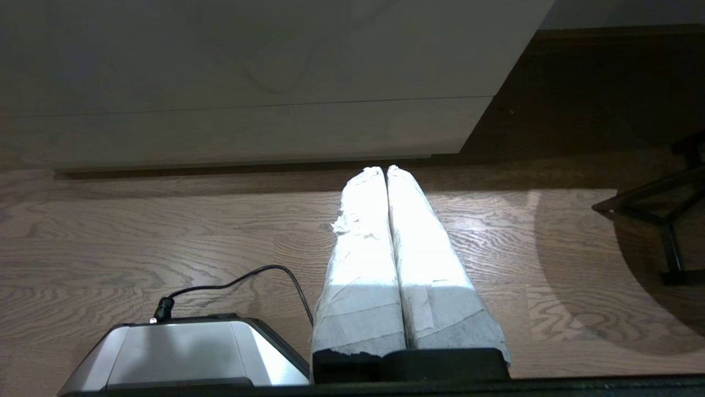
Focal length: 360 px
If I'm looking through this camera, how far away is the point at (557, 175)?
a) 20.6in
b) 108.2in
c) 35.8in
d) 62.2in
c
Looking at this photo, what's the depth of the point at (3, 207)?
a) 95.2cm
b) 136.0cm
a
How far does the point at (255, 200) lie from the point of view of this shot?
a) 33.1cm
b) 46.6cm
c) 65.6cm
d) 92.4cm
d
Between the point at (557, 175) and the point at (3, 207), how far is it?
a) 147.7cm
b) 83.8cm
a
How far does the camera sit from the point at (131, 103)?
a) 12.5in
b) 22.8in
b
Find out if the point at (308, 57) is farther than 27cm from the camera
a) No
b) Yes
b
